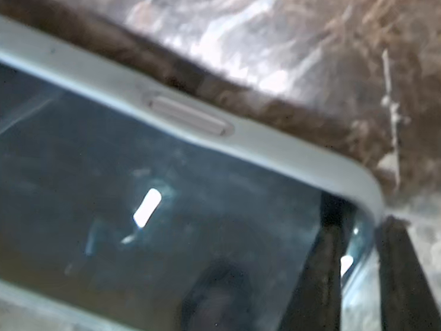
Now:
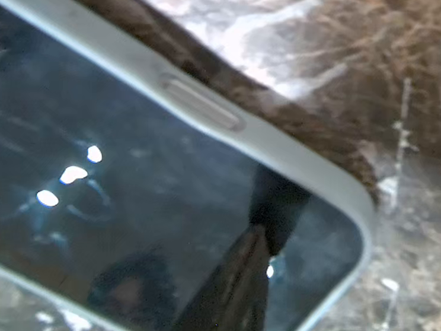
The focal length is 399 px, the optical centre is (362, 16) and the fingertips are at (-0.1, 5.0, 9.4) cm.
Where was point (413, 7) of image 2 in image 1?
out of view
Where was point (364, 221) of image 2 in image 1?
[371, 203]
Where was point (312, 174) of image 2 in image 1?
[308, 165]
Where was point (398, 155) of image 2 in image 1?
[392, 130]
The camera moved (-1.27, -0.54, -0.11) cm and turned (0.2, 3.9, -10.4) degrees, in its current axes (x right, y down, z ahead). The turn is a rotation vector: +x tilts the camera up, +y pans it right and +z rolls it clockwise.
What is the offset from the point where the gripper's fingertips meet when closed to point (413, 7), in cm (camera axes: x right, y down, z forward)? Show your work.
Match in image 1: out of view, so can't triangulate
Estimated depth ≈ 8.5 cm
Right of the camera = (x - centre x) · depth / focal length = (413 - 362) · 8.5 / 399 = 1.1 cm
Down from the camera = (y - centre y) · depth / focal length = (7 - 16) · 8.5 / 399 = -0.2 cm
Offset = (right, down, depth) - fingertips = (1.1, -0.2, 8.5) - (-0.1, 5.0, 9.4) = (1.2, -5.2, -0.9) cm
If I closed now, would that point be between the fingertips? no
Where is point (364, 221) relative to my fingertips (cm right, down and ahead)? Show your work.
Match in image 1: (371, 203)
Lens distortion: small
Corrected for the turn = (371, 203) rotated by (-0.2, -3.9, 10.4) degrees = (310, 201)
Parallax in x = 310 - 364 = -54 px
Pixels from centre = 310 - 362 = -52 px
Depth = (focal length · move right - pixels from centre · move ahead) / parallax = (399 · (-1.27) - (-52) · (-0.11)) / (-54) = (-506.73 - 5.72) / (-54) = -512.45 / (-54) = 9.5 cm
Right of the camera ≈ 0.0 cm
Down from the camera ≈ 4.6 cm
Offset = (right, down, depth) - fingertips = (0.0, 4.6, 9.5) - (-0.1, 5.0, 9.4) = (0.1, -0.4, 0.1) cm
If I closed now, would that point be between the fingertips? yes
